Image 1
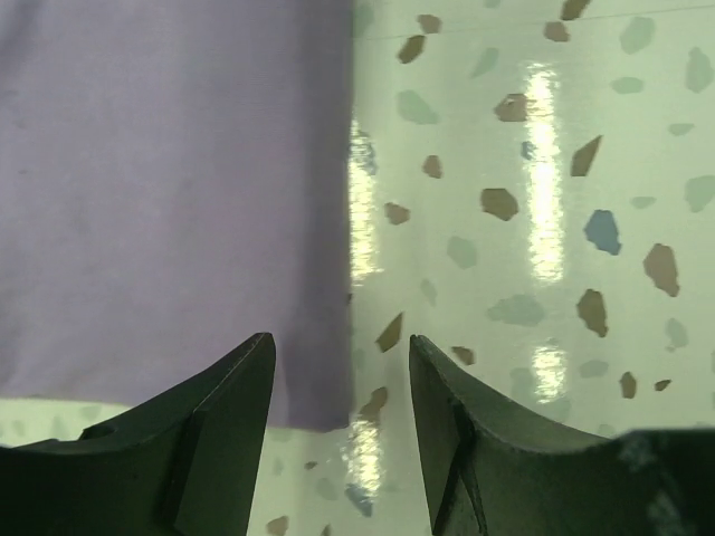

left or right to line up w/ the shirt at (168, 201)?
Left, no doubt.
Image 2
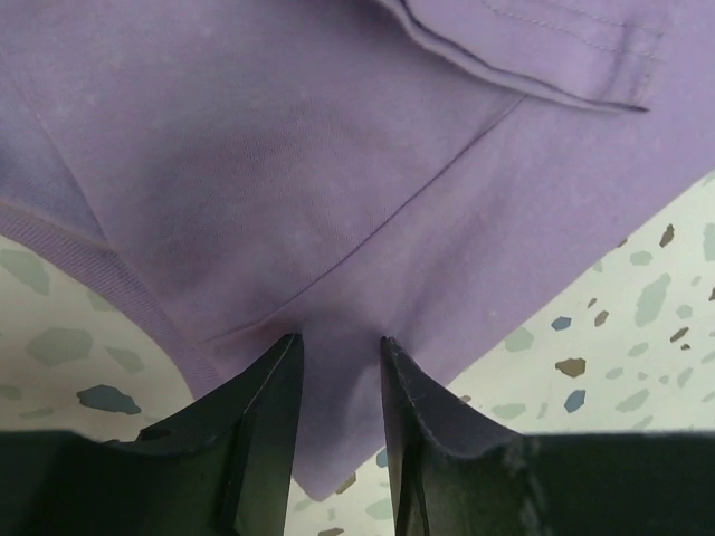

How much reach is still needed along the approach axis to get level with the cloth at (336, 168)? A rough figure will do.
Something like 28 millimeters.
